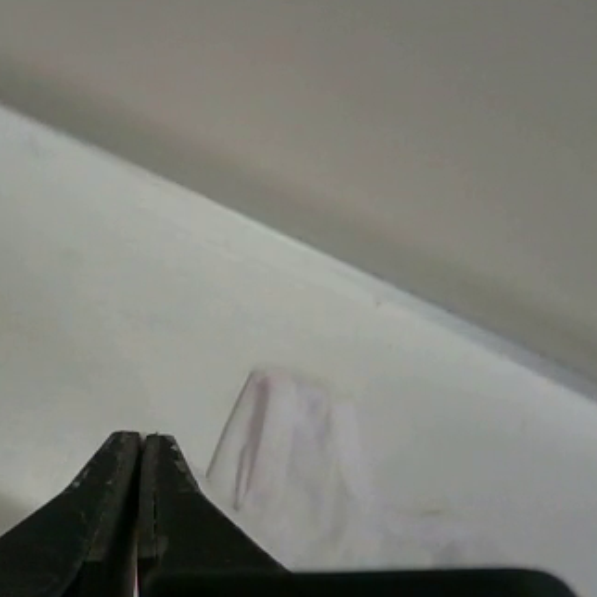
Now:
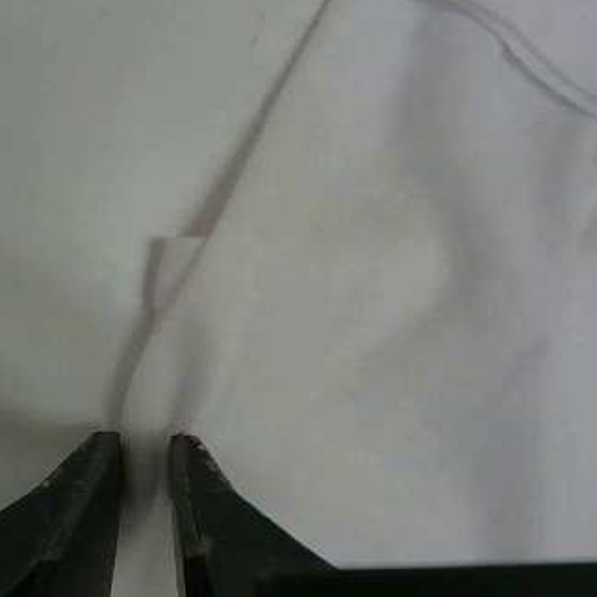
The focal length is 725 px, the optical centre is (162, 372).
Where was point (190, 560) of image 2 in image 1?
on the gripper
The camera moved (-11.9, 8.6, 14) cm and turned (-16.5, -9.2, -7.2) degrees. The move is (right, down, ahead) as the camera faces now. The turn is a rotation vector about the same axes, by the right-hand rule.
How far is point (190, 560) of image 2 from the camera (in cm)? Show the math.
Match in image 1: it moves with the camera, so can't triangulate
Depth ≈ 8.3 cm
